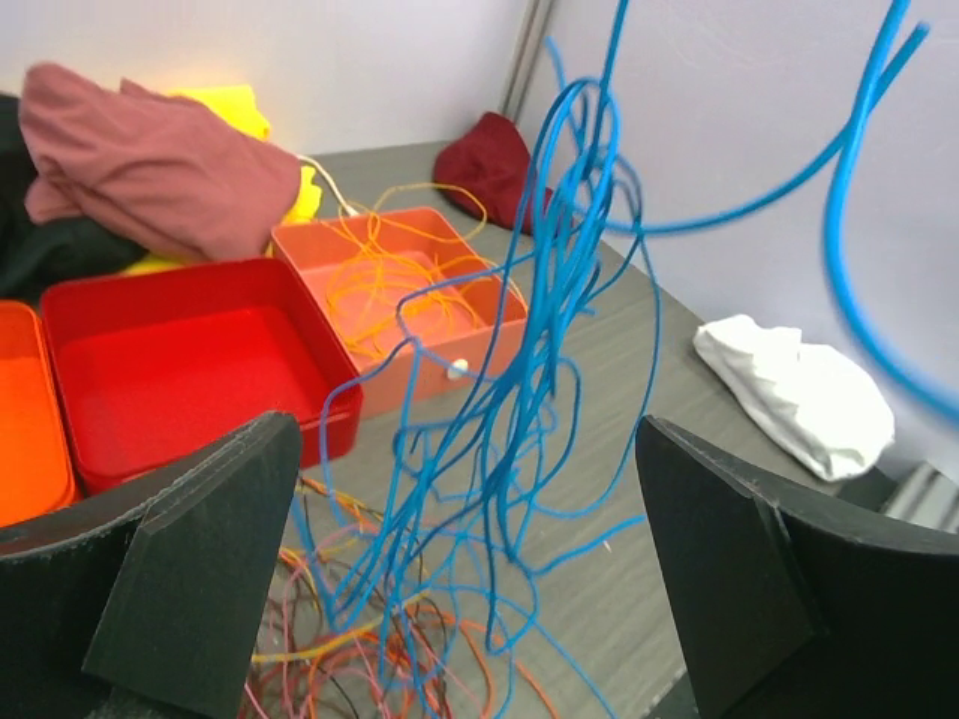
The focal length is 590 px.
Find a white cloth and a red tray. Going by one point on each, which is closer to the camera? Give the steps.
White cloth: at (811, 397), depth: about 59.0 cm
Red tray: at (168, 358), depth: about 47.5 cm
Comparison: 47.5 < 59.0
Closer: red tray
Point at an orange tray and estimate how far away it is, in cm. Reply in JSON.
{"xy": [38, 486], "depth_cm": 37.6}
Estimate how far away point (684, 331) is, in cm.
70.3
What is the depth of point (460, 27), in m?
0.777
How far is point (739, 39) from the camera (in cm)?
65.2
